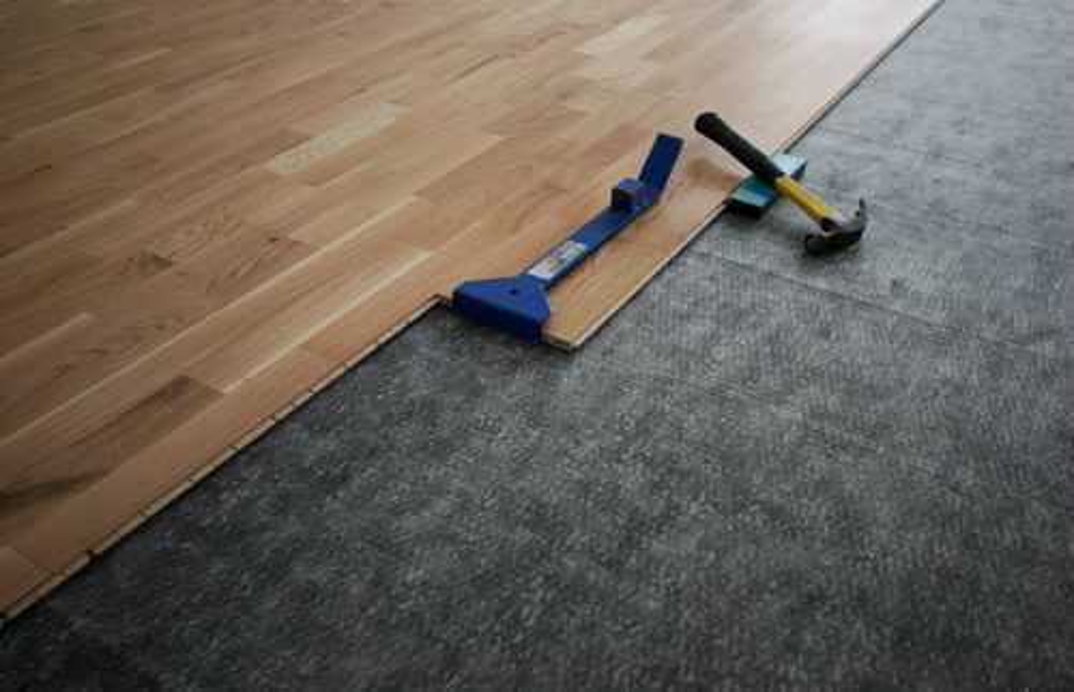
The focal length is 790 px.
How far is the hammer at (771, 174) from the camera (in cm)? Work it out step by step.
Edge pixels: (693, 127), (866, 226)
Physical size parallel to the image plane ≈ 39.5 cm
Size in the image = √((866 - 693)² + (226 - 127)²) = 199 px
Depth = focal length · physical size / size in the image = 790 · 39.5 / 199 = 156.8 cm
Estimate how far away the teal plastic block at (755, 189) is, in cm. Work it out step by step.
Edge pixels: (738, 212), (795, 156)
Physical size parallel to the image plane ≈ 16.7 cm
Size in the image = √((795 - 738)² + (212 - 156)²) = 80 px
Depth = focal length · physical size / size in the image = 790 · 16.7 / 80 = 164.9 cm
